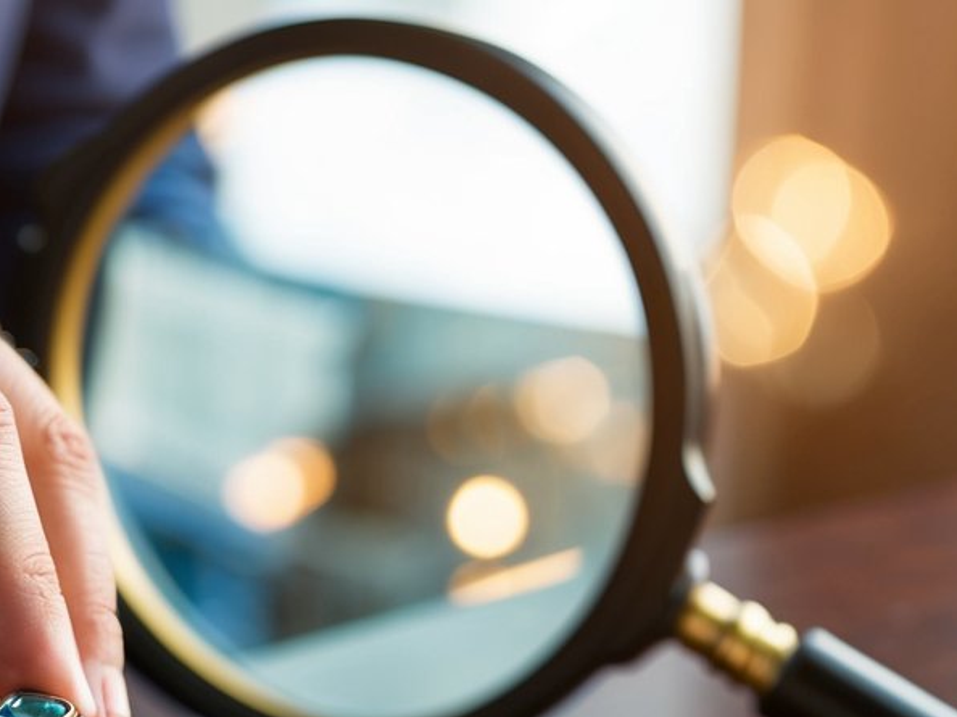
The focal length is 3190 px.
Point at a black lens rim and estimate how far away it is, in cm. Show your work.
Position in the image: (667, 360)
Edges: (239, 37), (592, 671)
Apparent span = √((592 − 239)² + (671 − 37)²) = 726 px
Physical span ≈ 9.4 cm
Distance = focal length × physical span / apparent span = 3190 × 9.4 / 726 = 41.3 cm
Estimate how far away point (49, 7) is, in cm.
57.4
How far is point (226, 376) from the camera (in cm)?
58.9
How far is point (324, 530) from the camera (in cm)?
57.2
